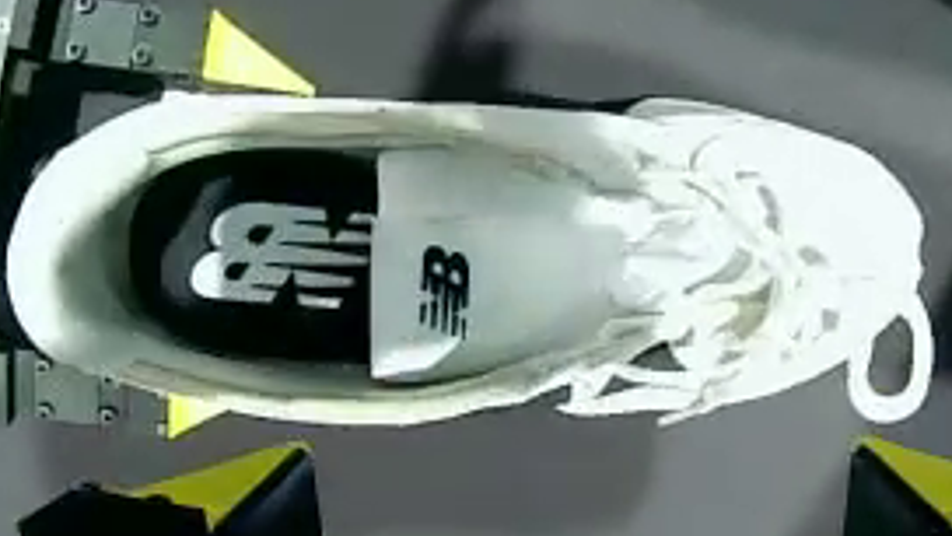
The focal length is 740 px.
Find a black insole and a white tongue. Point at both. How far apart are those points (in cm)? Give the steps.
Black insole: at (253, 243), depth ≈ 19.5 cm
White tongue: at (502, 257), depth ≈ 16.8 cm
Difference across the image ≈ 7.5 cm
Depth difference = 19.5 - 16.8 = 2.7 cm
Total distance = √(difference across the image² + depth difference²) = √(7.5² + 2.7²) = 8.0 cm
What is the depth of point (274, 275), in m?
0.198
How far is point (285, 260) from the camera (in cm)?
19.9
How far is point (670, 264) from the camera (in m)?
0.191
